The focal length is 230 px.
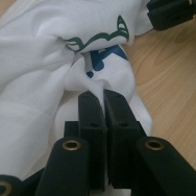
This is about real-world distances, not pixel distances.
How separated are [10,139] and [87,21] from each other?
4.00 inches

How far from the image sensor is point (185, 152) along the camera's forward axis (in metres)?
0.189

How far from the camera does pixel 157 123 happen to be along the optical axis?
0.658 ft

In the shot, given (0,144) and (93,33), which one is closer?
(0,144)

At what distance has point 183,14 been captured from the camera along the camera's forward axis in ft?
0.770

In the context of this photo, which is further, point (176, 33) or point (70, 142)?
point (176, 33)

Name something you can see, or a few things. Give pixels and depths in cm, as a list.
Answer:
- shirt (12,75): 13.6 cm

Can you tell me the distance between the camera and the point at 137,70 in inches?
9.18

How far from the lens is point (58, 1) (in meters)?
0.163

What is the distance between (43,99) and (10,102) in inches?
0.75

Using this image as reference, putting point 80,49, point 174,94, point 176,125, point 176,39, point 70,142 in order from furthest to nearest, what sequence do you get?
point 176,39 → point 174,94 → point 176,125 → point 80,49 → point 70,142

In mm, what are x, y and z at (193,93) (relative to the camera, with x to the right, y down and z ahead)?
(92, -5, 228)

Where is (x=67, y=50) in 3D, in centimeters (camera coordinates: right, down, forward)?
(-2.2, -3.4, 16.0)

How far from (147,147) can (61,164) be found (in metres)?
0.028

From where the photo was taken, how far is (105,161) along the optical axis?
8.3 centimetres

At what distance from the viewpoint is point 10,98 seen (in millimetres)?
129

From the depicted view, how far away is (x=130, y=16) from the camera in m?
0.205

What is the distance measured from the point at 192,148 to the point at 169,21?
0.130 m
